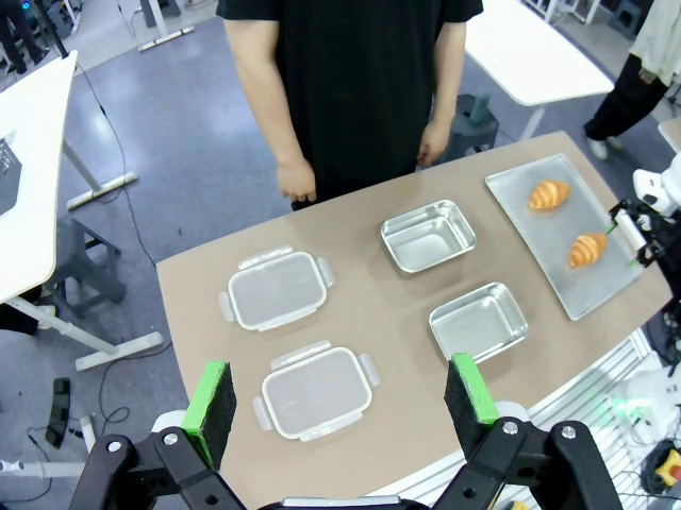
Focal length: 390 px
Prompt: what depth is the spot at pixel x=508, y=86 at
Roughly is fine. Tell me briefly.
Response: Estimated at 1089 millimeters.

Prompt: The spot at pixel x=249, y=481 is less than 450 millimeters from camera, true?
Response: No.

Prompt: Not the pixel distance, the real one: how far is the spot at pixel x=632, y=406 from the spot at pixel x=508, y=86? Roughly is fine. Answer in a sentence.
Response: They're about 1031 millimeters apart.

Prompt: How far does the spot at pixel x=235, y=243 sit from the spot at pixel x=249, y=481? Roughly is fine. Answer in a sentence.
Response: They're about 493 millimeters apart.

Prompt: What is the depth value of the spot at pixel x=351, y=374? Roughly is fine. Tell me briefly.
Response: Around 708 millimeters.

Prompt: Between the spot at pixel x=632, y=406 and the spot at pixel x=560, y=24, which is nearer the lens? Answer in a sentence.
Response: The spot at pixel x=632, y=406 is closer.

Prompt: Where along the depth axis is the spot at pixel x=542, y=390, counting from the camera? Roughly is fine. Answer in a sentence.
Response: The spot at pixel x=542, y=390 sits about 688 millimeters away.

